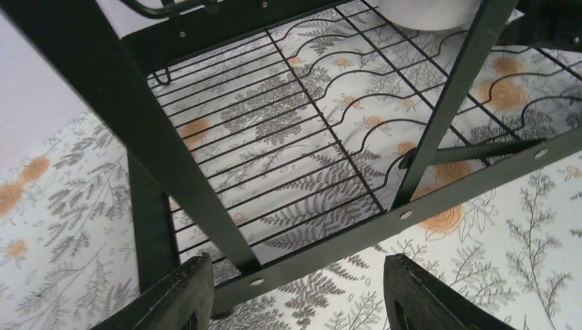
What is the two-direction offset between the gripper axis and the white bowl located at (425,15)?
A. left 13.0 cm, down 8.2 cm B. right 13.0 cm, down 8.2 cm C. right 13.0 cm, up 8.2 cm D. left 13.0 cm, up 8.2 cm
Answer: C
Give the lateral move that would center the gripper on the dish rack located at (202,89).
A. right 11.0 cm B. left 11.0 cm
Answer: B
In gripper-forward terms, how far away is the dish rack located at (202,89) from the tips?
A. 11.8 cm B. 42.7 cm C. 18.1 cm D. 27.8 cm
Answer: D
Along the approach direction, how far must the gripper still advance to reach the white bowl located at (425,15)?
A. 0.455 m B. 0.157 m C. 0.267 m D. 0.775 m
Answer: C
